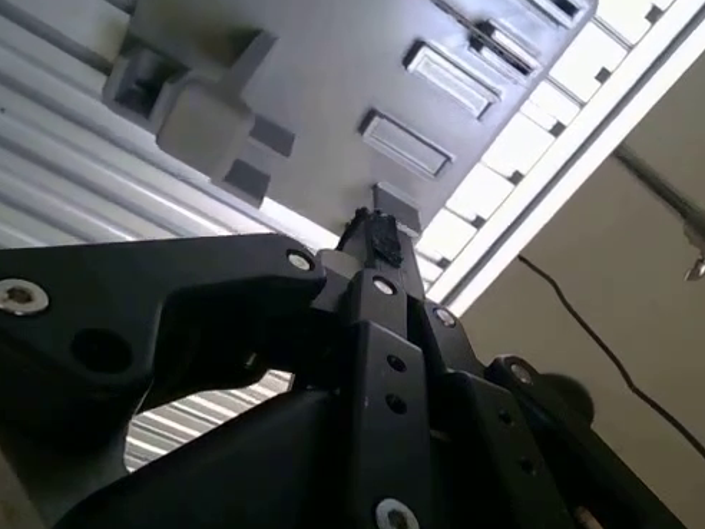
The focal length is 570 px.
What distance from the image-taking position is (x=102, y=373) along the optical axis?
6.7 cm

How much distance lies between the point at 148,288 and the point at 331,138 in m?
0.282

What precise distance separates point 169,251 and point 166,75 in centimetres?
26.3

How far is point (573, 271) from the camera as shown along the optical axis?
53.19 inches

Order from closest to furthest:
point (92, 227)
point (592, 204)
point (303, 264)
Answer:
point (303, 264) < point (92, 227) < point (592, 204)

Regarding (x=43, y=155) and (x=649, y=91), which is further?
(x=43, y=155)

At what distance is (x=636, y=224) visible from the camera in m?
1.286

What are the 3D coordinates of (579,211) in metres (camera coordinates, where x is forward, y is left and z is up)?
(1.260, -0.509, 0.118)

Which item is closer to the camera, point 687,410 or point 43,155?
point 43,155

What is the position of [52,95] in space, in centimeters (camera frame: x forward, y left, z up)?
(34.5, 18.3, 10.3)

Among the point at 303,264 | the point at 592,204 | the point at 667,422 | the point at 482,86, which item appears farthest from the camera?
the point at 667,422

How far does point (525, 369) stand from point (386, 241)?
0.163ft

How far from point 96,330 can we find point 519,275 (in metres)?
1.346

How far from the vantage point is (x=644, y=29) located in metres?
0.324

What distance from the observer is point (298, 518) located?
6.6 cm

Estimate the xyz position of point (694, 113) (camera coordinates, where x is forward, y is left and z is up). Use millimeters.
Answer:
(1136, -695, 306)

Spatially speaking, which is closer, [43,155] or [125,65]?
[125,65]

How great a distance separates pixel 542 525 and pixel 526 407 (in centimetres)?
3.5

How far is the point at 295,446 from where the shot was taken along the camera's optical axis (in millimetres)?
76

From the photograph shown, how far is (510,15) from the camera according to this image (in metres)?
0.312

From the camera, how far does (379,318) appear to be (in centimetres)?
10.7

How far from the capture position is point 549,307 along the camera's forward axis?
140.2 cm

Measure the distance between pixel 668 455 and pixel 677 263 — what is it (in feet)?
2.436
